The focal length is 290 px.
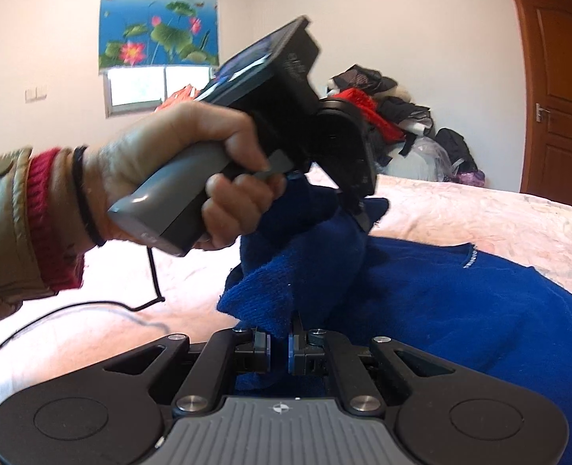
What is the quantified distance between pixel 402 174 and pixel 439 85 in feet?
3.026

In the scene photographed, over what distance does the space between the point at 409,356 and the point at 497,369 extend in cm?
16.1

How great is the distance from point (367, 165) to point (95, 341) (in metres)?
0.275

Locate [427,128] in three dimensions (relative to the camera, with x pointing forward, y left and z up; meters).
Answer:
(1.955, -1.065, 0.791)

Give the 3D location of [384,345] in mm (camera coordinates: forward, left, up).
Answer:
(83, -31, -34)

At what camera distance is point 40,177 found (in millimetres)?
138

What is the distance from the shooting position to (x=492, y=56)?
1550 mm

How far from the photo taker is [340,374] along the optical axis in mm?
67

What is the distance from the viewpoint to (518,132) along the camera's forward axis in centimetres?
165.1

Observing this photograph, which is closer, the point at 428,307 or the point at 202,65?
the point at 428,307

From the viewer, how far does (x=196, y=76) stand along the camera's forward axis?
247.4cm

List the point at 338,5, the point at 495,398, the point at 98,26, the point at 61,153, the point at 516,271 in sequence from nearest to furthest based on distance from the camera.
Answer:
the point at 495,398
the point at 61,153
the point at 516,271
the point at 98,26
the point at 338,5

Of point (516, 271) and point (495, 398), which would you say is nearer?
point (495, 398)

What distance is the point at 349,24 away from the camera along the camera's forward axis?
216.0cm

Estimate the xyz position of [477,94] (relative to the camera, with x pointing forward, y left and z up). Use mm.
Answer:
(1757, -1492, 1084)

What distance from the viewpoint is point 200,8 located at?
222.7 cm

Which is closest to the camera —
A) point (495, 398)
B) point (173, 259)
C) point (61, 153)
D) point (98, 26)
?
point (495, 398)

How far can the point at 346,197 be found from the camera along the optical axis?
25.2cm

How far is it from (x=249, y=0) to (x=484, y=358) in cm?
374.2

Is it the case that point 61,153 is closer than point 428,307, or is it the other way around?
point 61,153

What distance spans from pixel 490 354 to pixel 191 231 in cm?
23.2

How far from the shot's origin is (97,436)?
3.7cm

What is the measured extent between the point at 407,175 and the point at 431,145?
28.7 centimetres
